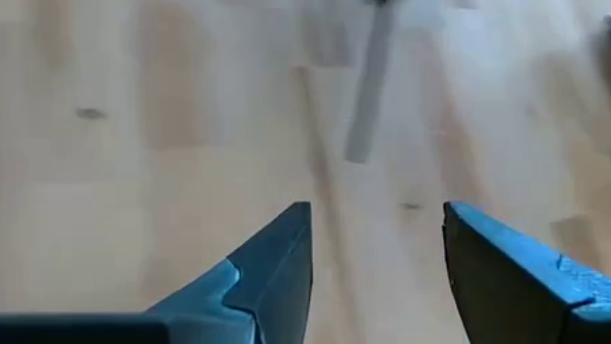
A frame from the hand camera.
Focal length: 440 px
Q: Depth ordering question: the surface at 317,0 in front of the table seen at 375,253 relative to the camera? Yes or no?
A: no
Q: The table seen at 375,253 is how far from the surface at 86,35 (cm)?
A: 19.1 centimetres
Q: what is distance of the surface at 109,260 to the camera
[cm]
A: 19.9 centimetres
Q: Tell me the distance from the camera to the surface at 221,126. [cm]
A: 23.6 centimetres
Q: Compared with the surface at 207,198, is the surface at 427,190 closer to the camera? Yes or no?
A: no
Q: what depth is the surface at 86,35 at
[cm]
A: 22.5 centimetres
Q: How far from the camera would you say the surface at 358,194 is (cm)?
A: 25.4 centimetres
